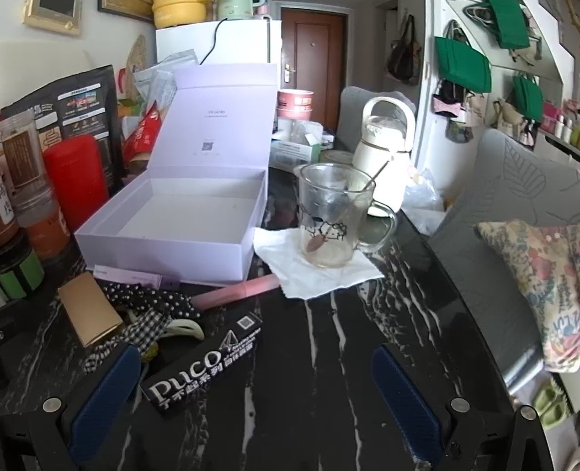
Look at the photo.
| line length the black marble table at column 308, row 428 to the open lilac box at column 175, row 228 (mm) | 327 |
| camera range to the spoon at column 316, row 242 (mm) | 322 |
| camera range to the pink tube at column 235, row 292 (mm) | 285 |
